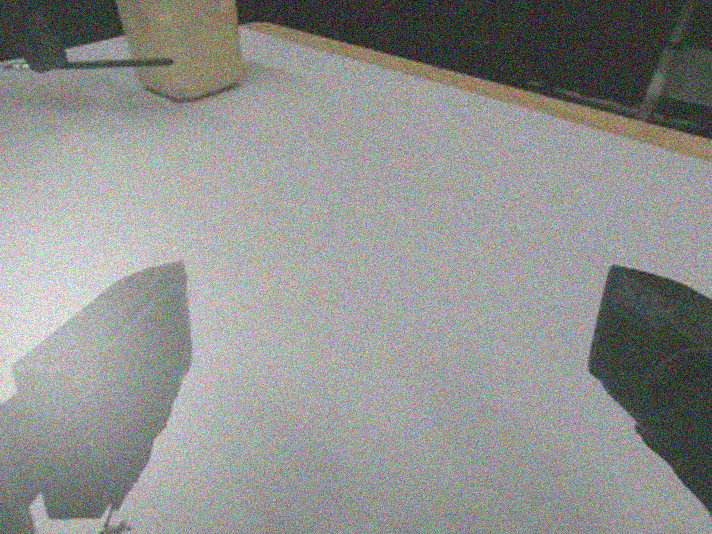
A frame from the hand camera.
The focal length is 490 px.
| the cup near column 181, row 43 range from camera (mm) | 397 |
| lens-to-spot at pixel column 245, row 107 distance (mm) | 425 |
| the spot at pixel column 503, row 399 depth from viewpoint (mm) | 200 |
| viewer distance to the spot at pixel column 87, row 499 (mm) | 65 |
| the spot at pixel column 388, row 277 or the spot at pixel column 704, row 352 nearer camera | spot at pixel column 704, row 352 |
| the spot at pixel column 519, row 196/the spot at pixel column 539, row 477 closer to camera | spot at pixel column 539, row 477 |
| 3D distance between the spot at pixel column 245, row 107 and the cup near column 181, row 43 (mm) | 72 |
